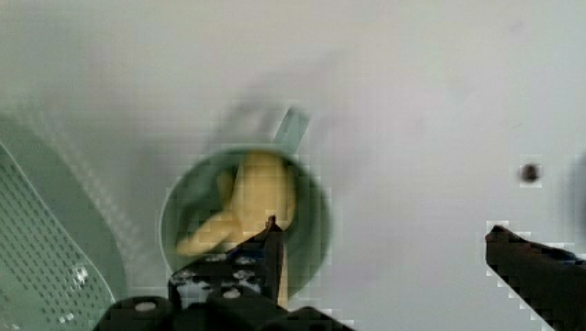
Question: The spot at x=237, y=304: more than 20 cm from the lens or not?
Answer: no

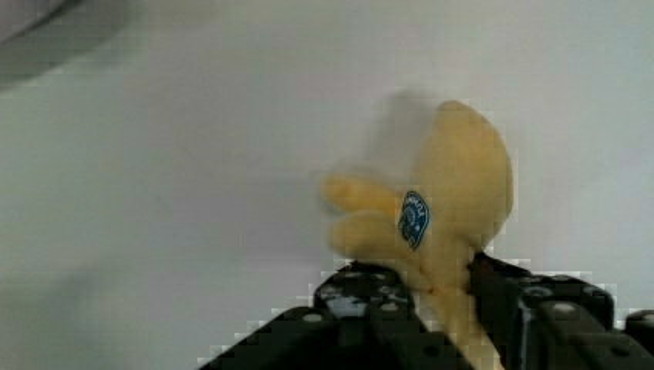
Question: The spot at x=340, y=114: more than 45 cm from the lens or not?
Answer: no

